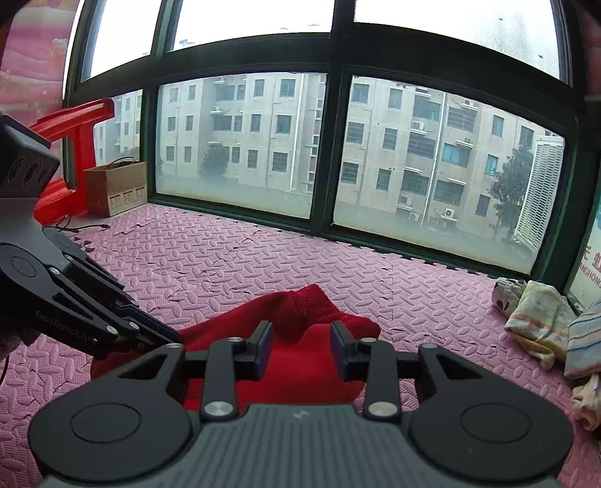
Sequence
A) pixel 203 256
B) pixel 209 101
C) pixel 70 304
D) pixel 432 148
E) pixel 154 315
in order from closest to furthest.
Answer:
pixel 70 304 → pixel 154 315 → pixel 203 256 → pixel 432 148 → pixel 209 101

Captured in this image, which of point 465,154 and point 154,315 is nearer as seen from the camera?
point 154,315

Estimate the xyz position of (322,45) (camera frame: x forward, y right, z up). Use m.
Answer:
(0.494, 0.051, 0.486)

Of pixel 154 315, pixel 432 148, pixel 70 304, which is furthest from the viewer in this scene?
pixel 432 148

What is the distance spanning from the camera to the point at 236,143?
2.283 feet

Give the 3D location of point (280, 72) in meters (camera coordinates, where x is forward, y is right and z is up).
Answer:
(0.580, -0.050, 0.466)

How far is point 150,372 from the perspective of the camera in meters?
0.074

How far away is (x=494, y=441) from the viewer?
0.037 metres

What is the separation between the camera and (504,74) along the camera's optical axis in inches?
14.58

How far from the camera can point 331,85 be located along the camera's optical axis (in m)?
0.532

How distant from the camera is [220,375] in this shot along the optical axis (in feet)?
0.231

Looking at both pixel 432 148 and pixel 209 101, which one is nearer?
pixel 432 148

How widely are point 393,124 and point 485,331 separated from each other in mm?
467

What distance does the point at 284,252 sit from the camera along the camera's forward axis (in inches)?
21.46

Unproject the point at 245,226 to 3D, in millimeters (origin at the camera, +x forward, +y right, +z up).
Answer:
(652, -128, 78)

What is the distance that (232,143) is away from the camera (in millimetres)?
699

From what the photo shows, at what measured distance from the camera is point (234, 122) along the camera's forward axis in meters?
0.673

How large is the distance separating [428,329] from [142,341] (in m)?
0.352

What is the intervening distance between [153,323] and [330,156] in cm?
52.7

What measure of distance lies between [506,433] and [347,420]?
0.036 m

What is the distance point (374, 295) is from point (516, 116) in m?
0.539

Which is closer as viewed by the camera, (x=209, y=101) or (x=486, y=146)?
(x=486, y=146)

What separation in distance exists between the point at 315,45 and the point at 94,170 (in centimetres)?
69.4
